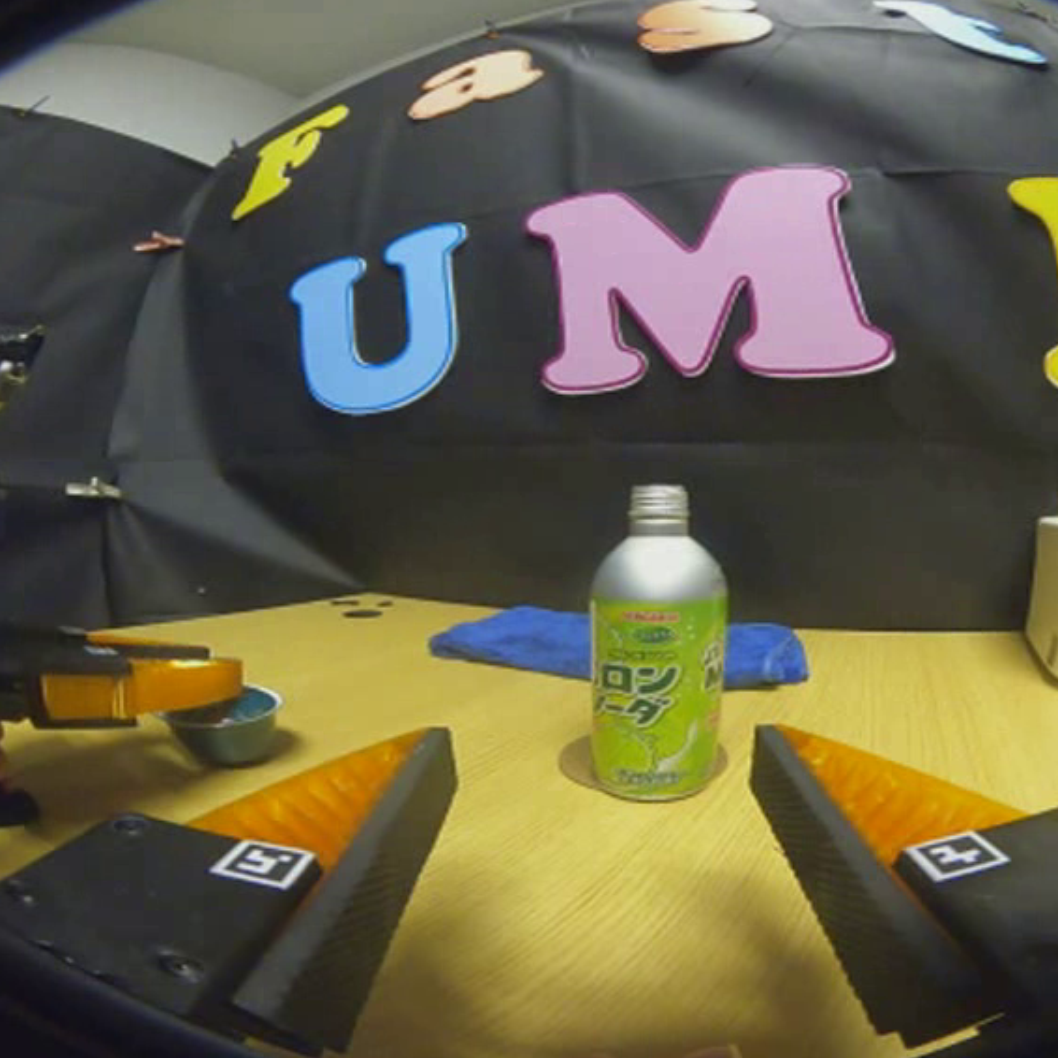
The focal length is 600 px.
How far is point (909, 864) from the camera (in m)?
0.07
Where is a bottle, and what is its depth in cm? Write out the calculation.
Location: (658, 655)
Edge pixels: (589, 643), (728, 643)
Size in the image = 728 − 589 = 139 px
True size ≈ 6.5 cm
Depth = focal length × true size ÷ size in the image = 600 × 6.5 ÷ 139 = 28.1 cm
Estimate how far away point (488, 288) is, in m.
0.67
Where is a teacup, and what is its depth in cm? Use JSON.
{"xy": [230, 731], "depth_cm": 27.2}
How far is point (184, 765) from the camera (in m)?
0.28
